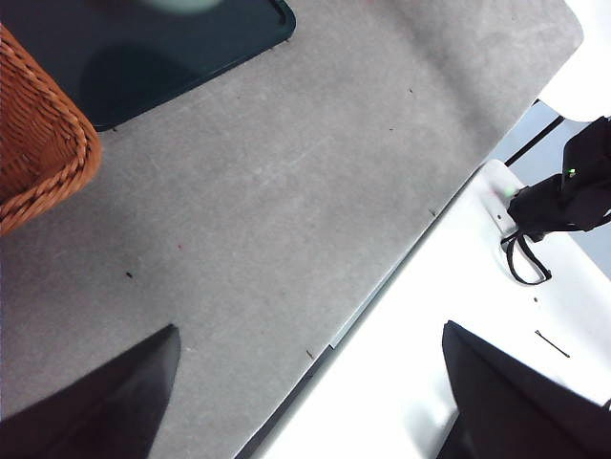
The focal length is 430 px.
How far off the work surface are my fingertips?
I'd estimate 233 millimetres.
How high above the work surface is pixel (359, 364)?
It's 0 millimetres up.
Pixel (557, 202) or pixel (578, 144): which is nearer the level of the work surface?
Pixel (557, 202) is lower.
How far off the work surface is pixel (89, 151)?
Its height is 62 millimetres.
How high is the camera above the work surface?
The camera is at 346 millimetres.
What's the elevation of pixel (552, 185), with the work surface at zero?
Its height is 62 millimetres.
